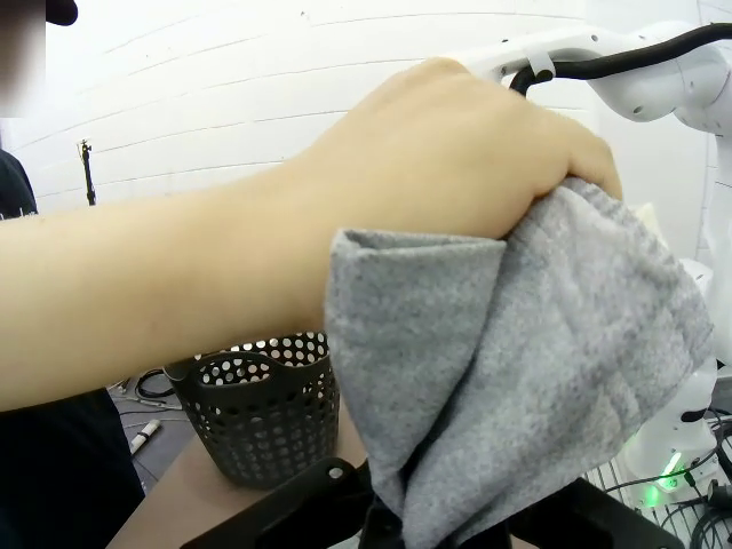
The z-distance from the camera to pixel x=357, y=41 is 1.5 metres.
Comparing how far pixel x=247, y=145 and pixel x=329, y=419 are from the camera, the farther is pixel x=247, y=145.
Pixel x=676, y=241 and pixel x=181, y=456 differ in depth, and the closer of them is pixel x=181, y=456.
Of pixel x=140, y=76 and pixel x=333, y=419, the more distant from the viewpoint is pixel x=140, y=76.
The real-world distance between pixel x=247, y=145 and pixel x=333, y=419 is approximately 1.5 metres.
